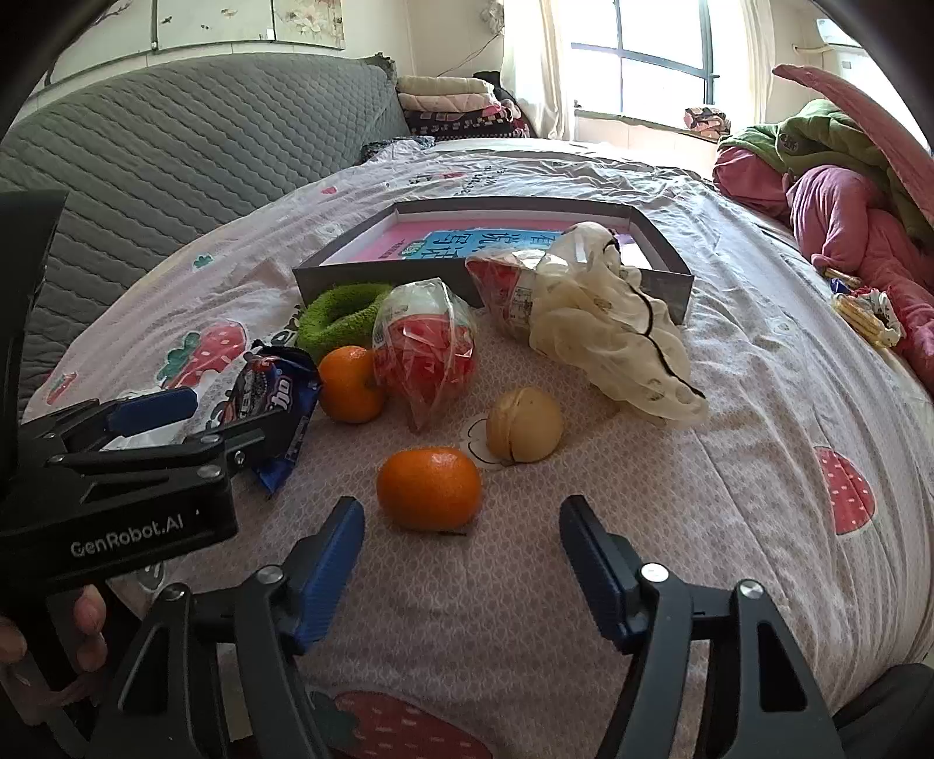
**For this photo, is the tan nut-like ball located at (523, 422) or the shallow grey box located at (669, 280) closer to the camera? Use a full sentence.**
In this photo, of the tan nut-like ball located at (523, 422) and the shallow grey box located at (669, 280), the one closer to the camera is the tan nut-like ball.

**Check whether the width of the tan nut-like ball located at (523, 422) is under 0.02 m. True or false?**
False

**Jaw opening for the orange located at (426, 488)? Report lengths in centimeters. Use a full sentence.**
The span of the orange located at (426, 488) from edge to edge is 3.8 cm.

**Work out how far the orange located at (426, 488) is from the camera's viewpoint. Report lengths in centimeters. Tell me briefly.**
The orange located at (426, 488) sits 11.9 cm from the camera.

